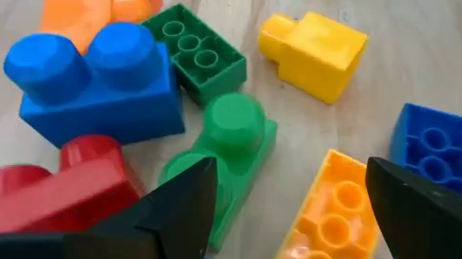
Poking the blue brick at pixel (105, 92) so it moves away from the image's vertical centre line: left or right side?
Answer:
Right.
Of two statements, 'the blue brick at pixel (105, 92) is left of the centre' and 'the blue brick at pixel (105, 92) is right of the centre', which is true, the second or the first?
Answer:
The first.
